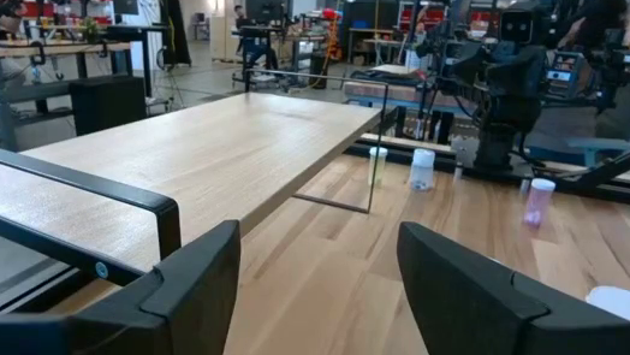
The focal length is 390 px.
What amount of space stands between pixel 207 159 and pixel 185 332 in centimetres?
23.4

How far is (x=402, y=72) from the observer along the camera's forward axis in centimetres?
187.6

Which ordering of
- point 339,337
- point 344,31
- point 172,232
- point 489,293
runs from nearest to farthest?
1. point 489,293
2. point 172,232
3. point 339,337
4. point 344,31

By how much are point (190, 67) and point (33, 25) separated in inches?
71.53

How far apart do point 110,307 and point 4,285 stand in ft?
1.188

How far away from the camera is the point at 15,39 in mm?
2797

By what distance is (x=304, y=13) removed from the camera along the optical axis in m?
4.332

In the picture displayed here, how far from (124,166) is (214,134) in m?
0.100

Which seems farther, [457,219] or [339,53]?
[339,53]

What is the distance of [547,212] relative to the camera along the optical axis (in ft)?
1.948

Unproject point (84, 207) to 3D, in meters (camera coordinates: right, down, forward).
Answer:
(-0.125, 0.016, 0.203)

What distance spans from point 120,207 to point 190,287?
6.45 inches

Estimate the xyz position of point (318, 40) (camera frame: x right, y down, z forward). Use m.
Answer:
(0.026, -1.491, 4.215)

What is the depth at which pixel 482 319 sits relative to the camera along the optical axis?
7.1 cm

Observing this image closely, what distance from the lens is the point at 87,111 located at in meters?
2.978

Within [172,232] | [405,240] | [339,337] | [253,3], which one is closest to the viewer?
[405,240]

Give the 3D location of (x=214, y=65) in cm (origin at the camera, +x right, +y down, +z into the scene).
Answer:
(-122.2, -135.8, 463.2)

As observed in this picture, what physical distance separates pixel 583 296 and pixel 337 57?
419.0cm

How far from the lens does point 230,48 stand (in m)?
4.587

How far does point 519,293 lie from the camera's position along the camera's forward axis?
6.9 cm

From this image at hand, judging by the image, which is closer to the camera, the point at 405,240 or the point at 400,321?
the point at 405,240

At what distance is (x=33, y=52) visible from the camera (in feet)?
8.678

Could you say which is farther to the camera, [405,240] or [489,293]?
[405,240]
